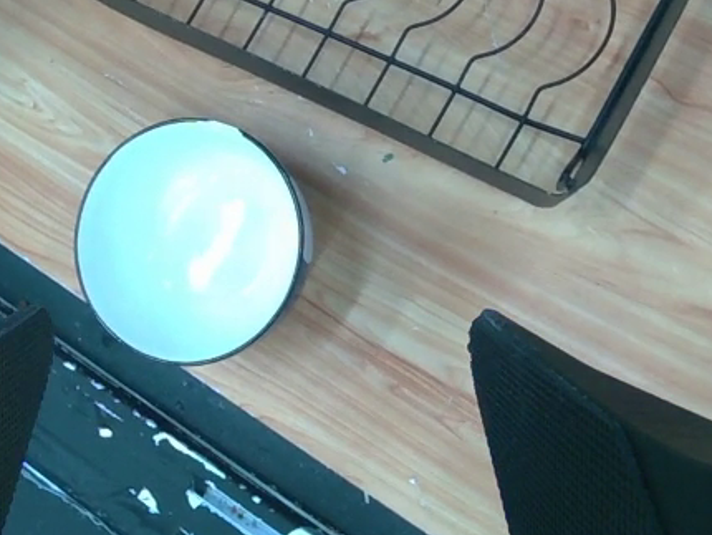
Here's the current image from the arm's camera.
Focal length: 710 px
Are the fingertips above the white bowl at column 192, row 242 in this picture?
No.
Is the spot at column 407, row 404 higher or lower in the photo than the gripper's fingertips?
Lower.
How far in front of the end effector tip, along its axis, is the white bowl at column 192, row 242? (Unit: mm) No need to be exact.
About 147 millimeters.
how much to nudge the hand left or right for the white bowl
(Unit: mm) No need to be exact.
42 millimeters left.
